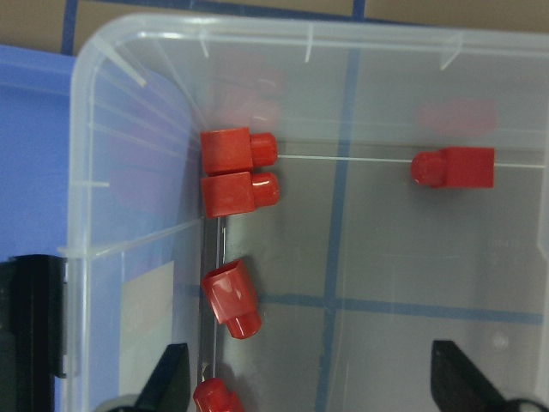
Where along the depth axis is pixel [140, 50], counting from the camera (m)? It's about 0.172 metres away.
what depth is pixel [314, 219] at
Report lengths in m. The depth is 0.334 metres.
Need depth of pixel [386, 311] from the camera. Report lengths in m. It's 0.338 metres away.
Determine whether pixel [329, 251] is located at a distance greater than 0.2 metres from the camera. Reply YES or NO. YES
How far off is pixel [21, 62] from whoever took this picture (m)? Close to 0.302 metres.
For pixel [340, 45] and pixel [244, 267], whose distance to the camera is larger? pixel [244, 267]
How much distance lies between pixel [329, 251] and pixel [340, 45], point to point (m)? The distance is about 0.201 metres.
